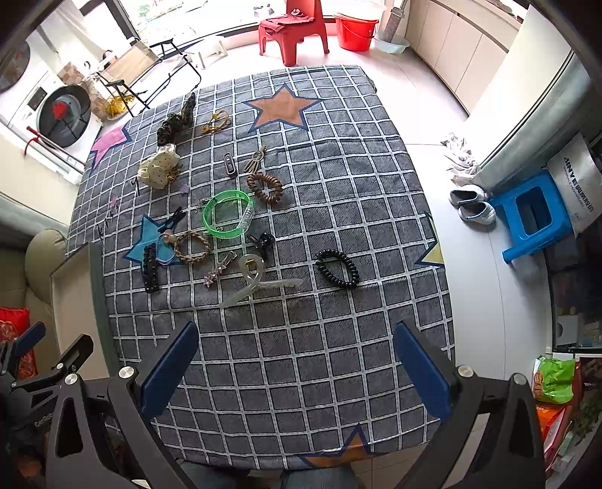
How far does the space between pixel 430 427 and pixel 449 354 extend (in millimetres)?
123

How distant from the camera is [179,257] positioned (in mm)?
313

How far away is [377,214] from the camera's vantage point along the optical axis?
12.33 inches

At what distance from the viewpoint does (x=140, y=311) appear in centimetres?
30.9

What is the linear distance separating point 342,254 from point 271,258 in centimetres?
9.4

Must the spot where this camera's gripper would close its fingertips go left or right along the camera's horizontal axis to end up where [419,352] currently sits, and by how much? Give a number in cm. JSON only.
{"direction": "right", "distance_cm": 5.1}

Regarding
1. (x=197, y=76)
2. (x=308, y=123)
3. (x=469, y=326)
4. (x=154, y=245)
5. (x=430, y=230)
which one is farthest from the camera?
(x=197, y=76)

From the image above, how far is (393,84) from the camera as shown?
1084 millimetres

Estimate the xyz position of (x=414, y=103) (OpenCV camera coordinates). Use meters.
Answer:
(0.726, -0.928, 1.037)

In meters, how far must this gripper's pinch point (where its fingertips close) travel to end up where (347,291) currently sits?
0.178

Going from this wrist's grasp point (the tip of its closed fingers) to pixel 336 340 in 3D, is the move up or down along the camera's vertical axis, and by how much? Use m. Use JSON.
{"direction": "down", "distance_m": 0.071}

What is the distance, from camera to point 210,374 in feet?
0.921

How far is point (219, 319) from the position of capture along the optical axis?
296 millimetres

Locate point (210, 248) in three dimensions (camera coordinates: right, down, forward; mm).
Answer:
(-121, -12, 317)

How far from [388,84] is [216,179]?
142.7 cm

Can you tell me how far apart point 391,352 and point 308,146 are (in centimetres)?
33.2

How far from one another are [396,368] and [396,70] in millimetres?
1808

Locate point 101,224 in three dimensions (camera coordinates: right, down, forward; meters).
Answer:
(-0.403, -0.067, 0.355)

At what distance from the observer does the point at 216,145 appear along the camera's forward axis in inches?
14.39

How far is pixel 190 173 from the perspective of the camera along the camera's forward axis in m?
0.356

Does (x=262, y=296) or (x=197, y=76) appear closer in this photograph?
(x=262, y=296)

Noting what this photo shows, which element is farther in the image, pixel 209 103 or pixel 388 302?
pixel 209 103

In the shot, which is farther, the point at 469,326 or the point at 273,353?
the point at 469,326

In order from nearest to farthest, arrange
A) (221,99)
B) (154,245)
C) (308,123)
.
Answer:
1. (154,245)
2. (308,123)
3. (221,99)

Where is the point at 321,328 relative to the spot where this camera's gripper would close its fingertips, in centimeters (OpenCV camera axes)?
(3.3, 5.5, 15.7)

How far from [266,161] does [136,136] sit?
373mm

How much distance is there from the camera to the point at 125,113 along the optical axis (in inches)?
49.07
